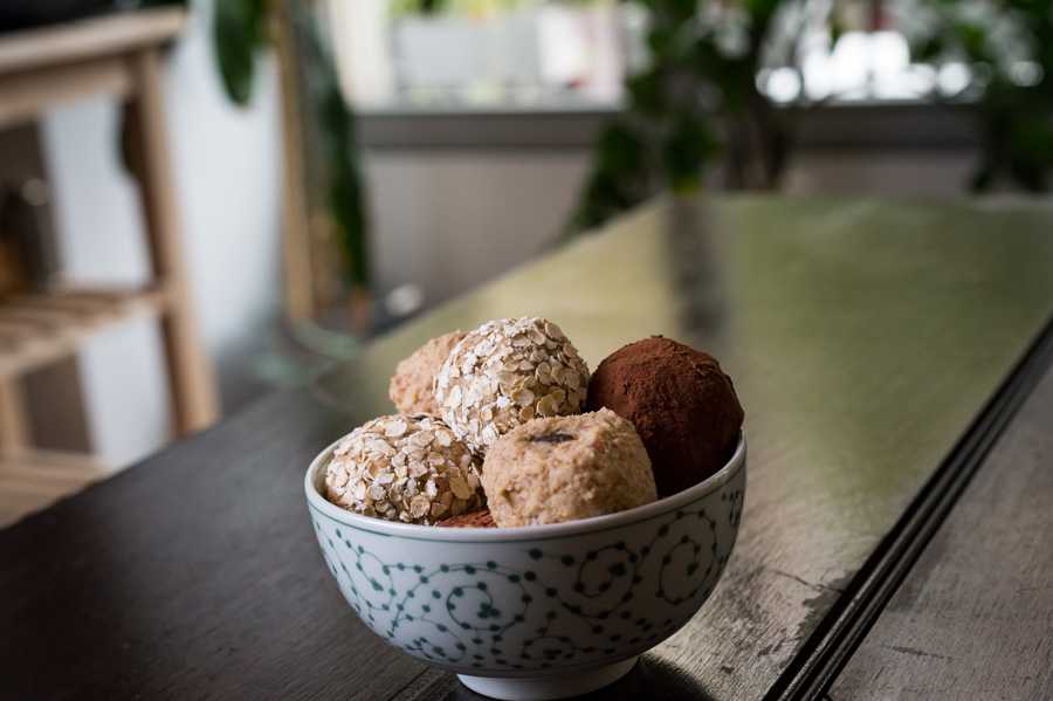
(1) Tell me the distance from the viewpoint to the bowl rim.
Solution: 454 mm
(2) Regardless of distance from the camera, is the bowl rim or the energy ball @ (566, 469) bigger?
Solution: the bowl rim
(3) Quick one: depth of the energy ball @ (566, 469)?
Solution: 459 mm
